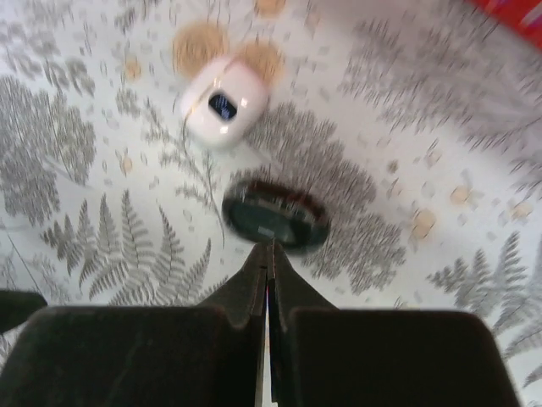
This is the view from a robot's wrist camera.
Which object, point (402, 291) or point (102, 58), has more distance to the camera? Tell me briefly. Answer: Point (102, 58) is further.
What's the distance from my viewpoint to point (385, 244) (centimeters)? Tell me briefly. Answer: 20.4 cm or so.
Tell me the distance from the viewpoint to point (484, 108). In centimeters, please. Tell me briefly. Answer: 18.5 cm from the camera.
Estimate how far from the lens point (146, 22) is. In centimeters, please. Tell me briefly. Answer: Roughly 22.6 cm.
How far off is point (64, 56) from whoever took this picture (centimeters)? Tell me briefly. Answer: It's roughly 24.2 cm from the lens.
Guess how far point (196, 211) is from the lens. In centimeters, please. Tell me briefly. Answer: Approximately 23.0 cm.
